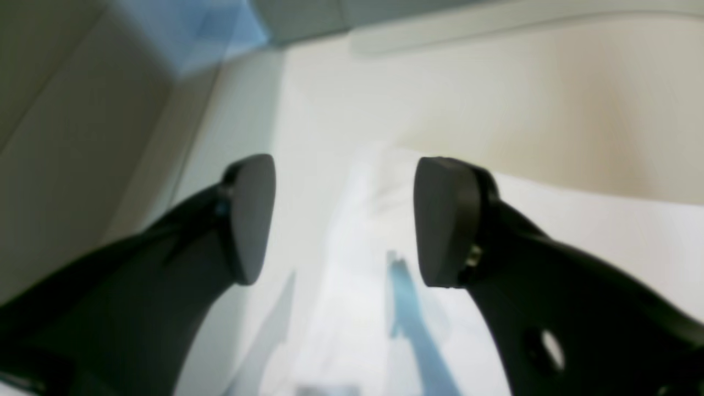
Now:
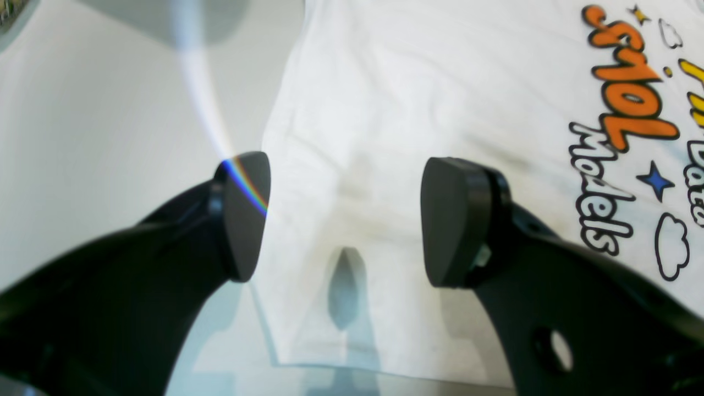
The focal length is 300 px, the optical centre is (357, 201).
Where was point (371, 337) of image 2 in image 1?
out of view
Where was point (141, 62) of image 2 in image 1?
out of view
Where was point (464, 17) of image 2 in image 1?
out of view
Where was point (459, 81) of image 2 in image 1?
out of view
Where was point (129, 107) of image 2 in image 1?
out of view
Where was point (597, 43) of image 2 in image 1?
out of view
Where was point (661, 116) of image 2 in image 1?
out of view
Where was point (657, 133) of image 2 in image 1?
out of view
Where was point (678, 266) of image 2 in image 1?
out of view
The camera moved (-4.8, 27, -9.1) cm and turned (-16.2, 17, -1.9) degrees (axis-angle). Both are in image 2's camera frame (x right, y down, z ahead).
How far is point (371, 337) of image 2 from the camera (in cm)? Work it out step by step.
In image 1: out of view, so can't triangulate
Depth by eye ~ 17.3 cm
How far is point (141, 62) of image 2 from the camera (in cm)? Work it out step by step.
In image 1: out of view, so can't triangulate
Depth by eye ~ 22.3 cm
